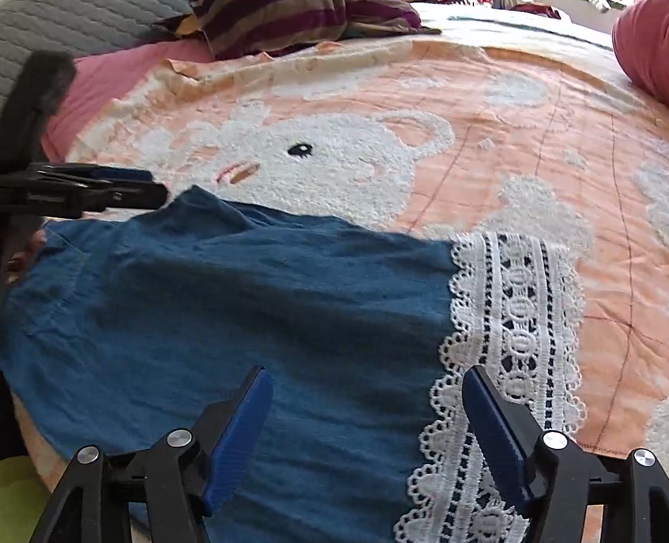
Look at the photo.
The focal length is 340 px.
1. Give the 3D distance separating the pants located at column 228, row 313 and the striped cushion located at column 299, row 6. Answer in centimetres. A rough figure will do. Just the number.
77
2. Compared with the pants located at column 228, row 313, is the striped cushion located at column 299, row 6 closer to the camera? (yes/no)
no
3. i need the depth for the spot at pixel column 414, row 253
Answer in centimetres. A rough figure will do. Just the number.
18
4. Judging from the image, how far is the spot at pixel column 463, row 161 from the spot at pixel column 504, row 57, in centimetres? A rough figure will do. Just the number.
40
